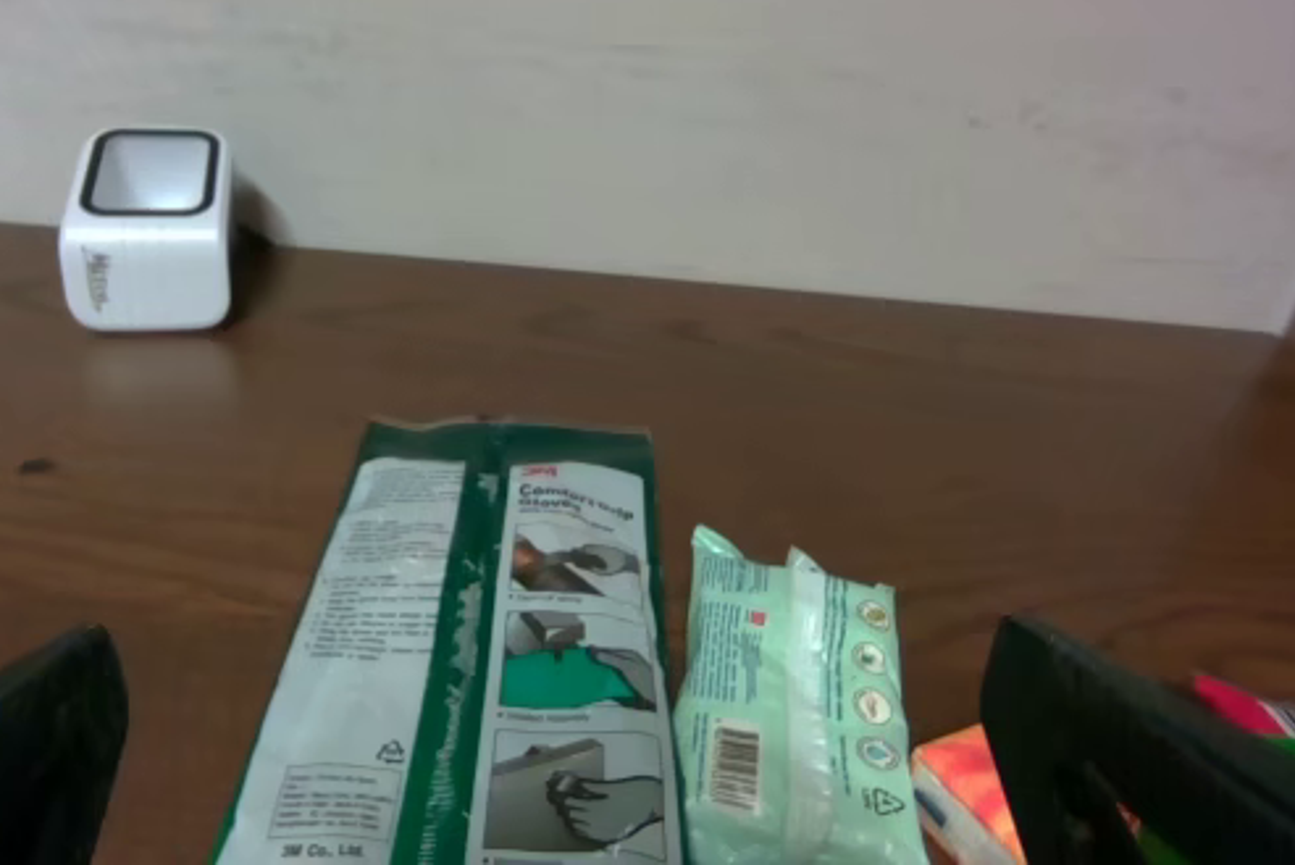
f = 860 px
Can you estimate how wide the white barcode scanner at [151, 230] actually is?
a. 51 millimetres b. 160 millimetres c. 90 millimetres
c
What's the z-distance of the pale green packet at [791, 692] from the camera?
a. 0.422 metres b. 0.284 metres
b
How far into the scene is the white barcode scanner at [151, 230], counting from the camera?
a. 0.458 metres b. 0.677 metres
a
